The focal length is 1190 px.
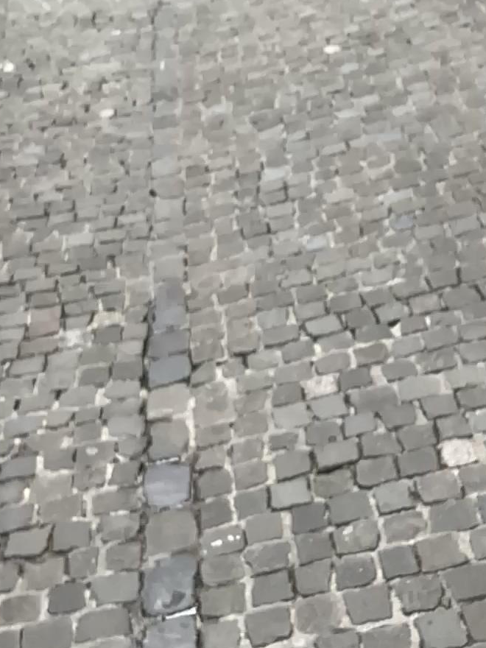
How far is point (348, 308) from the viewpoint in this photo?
3275mm

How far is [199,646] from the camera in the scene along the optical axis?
7.44 feet

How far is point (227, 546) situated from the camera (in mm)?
2499

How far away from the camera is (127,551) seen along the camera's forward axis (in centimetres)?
256

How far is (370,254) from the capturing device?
3542 millimetres

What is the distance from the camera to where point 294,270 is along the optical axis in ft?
11.7
